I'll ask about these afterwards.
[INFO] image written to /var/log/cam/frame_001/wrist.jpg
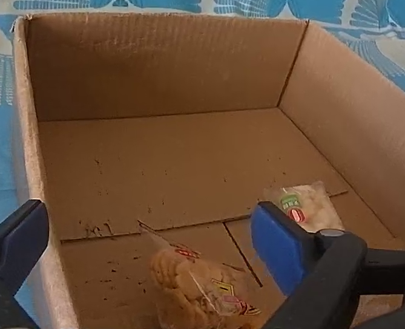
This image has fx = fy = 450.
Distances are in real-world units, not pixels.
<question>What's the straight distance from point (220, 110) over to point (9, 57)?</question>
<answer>258 mm</answer>
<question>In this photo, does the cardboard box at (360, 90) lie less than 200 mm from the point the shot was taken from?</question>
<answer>no</answer>
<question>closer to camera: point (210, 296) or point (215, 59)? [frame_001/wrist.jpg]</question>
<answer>point (210, 296)</answer>
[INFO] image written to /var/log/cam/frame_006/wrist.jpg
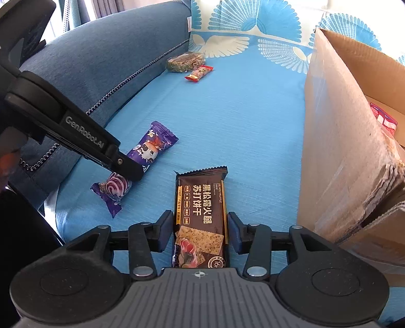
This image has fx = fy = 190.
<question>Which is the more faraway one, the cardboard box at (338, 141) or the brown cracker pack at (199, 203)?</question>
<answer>the brown cracker pack</answer>
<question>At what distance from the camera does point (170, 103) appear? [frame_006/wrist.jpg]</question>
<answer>309 mm</answer>
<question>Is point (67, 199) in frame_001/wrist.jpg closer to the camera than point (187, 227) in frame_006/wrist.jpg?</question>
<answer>no</answer>
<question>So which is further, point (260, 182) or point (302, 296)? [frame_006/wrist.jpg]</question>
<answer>point (260, 182)</answer>
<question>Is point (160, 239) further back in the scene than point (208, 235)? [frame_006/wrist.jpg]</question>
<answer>no</answer>
